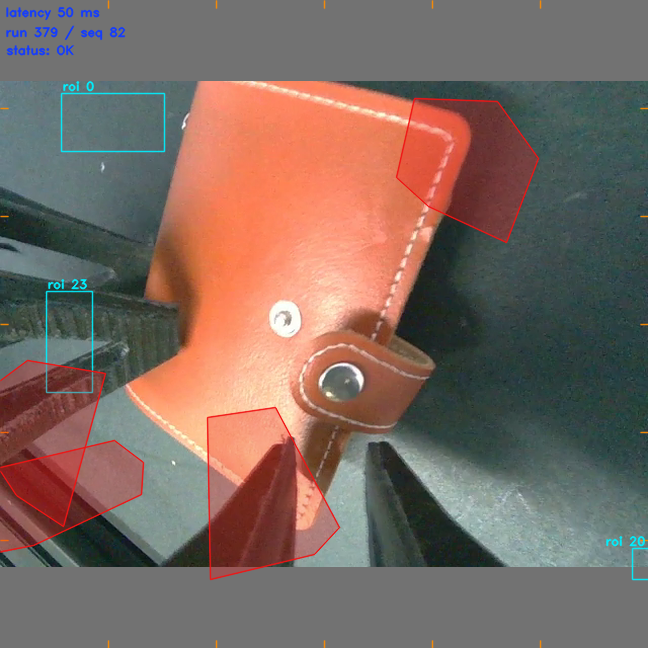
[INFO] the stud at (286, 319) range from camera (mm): 96
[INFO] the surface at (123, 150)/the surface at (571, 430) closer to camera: surface at (571, 430)
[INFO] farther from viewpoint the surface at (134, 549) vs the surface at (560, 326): surface at (134, 549)
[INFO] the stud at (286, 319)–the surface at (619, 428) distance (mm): 83
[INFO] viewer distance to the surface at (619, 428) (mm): 92
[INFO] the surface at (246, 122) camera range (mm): 96
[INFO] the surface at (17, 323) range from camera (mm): 81
